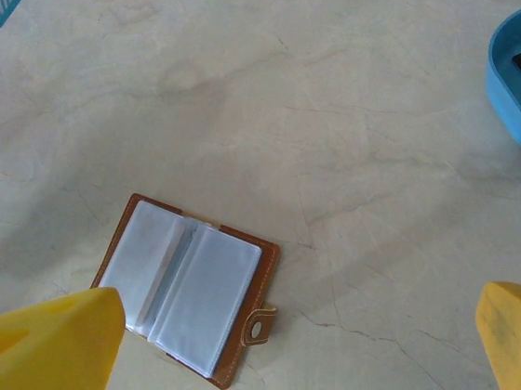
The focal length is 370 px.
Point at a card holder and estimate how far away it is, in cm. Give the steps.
Position in the image: (191, 278)
Endpoints: (162, 349), (218, 224)
Span in pixels = sqrt((218 - 162)**2 + (349 - 224)**2) = 137 px
Physical span ~ 9.9 cm
Distance from the camera = focal length * physical span / span in pixels = 370 * 9.9 / 137 = 26.7 cm
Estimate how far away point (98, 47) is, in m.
0.46
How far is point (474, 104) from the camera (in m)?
0.27
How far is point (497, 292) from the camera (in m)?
0.09
